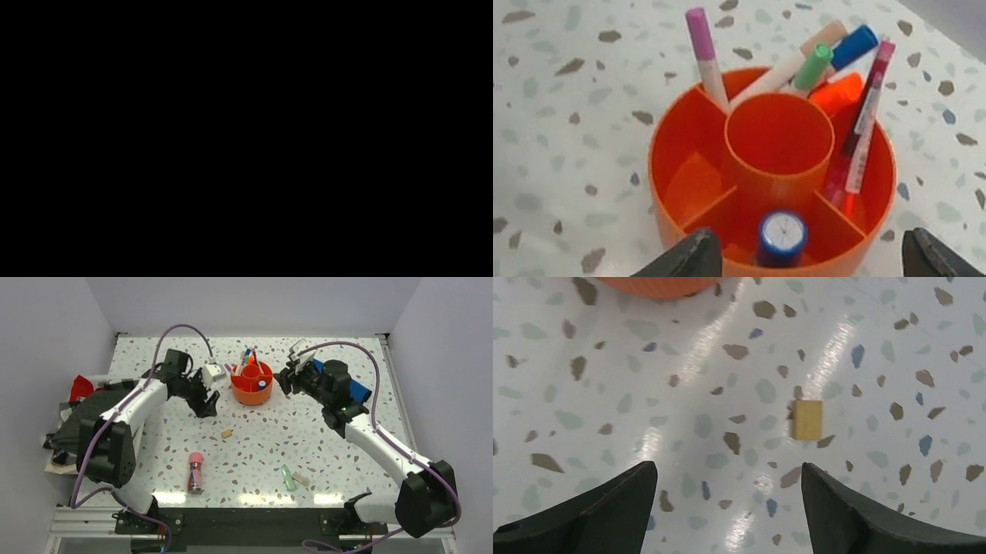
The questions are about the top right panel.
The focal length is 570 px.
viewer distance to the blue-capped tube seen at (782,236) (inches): 12.5
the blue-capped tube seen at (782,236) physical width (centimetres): 2.7
